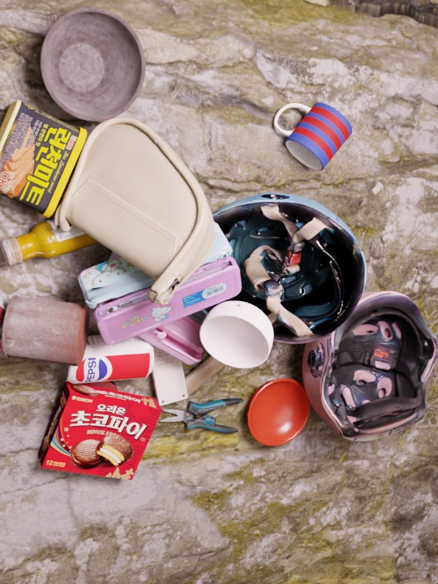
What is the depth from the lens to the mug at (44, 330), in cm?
105.2
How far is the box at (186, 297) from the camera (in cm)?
104.6
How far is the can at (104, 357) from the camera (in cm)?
112.3
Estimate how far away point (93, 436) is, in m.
1.133
